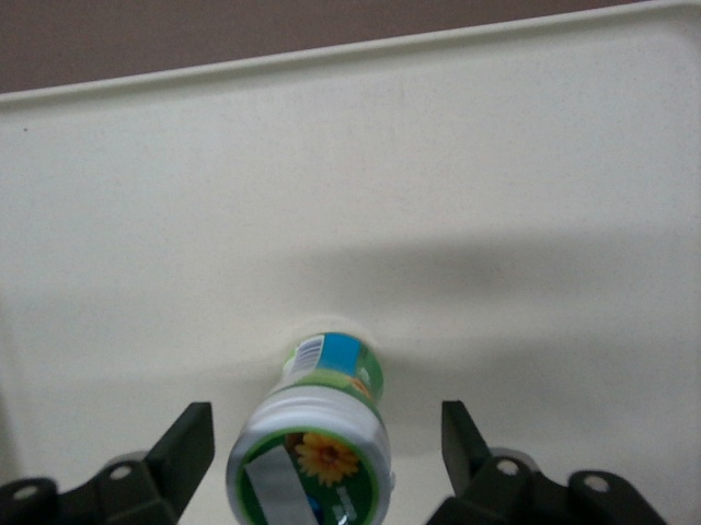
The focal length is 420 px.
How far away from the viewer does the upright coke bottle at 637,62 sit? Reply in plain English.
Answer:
I'd need a view that shows the upright coke bottle, and this one doesn't.
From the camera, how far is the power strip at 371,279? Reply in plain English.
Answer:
I don't see the power strip anywhere in the frame.
